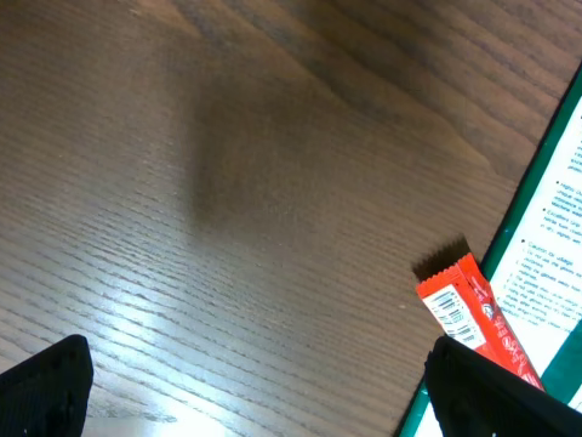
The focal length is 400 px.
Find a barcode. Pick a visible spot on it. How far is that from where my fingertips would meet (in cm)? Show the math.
Where the fingertips would meet: pixel (252, 358), depth ≈ 9.5 cm
Barcode: pixel (445, 304), depth ≈ 19.1 cm
Ahead = object depth - fingertip depth = 19.1 - 9.5 = 9.6 cm
Right of the fingertips ≈ 9.3 cm
Down from the fingertips ≈ 0.8 cm
Straight-line distance = √(ahead² + right² + down²) = √(9.6² + 9.3² + 0.8²) = 13.4 cm
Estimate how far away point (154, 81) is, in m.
0.19
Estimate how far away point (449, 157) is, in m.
0.20
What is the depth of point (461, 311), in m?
0.19
